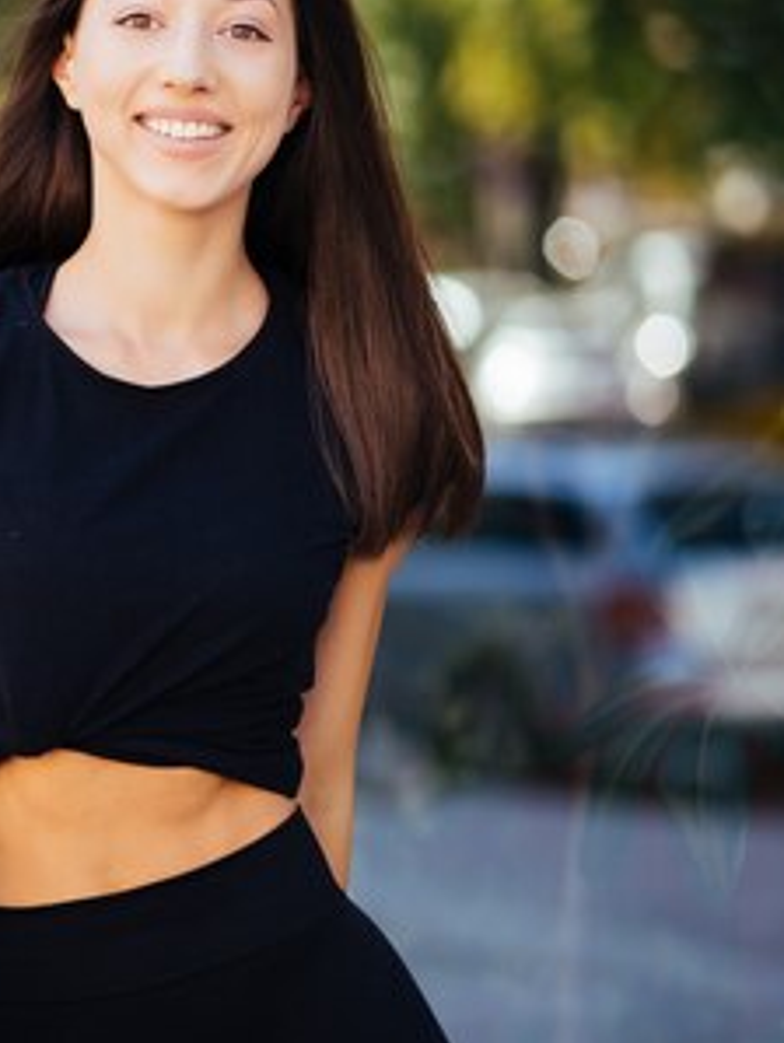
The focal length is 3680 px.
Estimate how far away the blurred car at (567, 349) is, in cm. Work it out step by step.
Edges: (470, 360), (691, 355)
Real size ≈ 38.5 cm
Size in pixels = √((691 - 470)² + (360 - 355)²) = 221 px
Distance = focal length × real size / size in pixels = 3680 × 38.5 / 221 = 641.1 cm
